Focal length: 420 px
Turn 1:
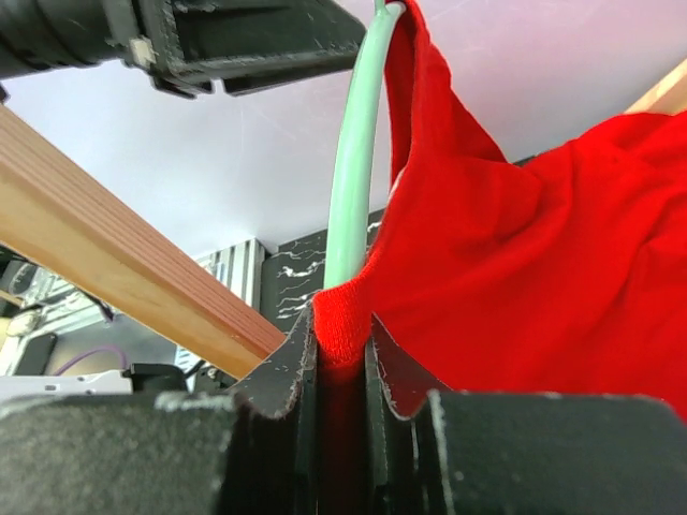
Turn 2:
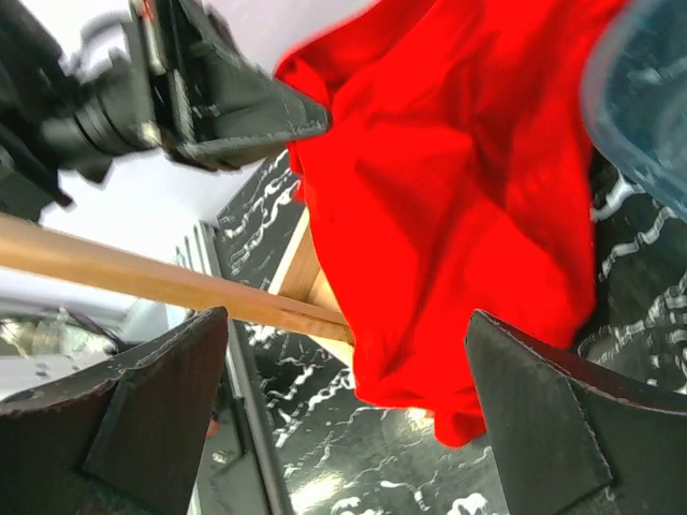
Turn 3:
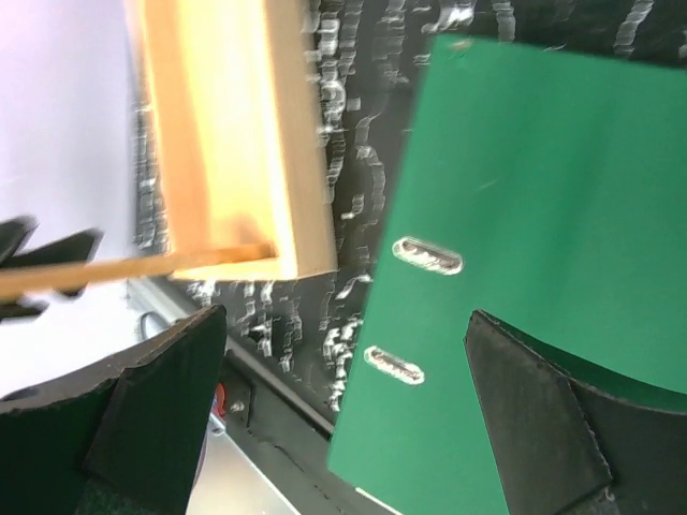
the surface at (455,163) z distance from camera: 23.0 cm
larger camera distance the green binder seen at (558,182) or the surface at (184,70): the surface at (184,70)
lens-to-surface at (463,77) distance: 21.9 cm
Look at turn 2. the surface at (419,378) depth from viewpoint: 30.7 cm
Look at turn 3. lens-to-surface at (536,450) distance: 9.4 cm
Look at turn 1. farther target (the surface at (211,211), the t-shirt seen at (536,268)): the surface at (211,211)
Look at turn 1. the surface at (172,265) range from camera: 15.3 cm
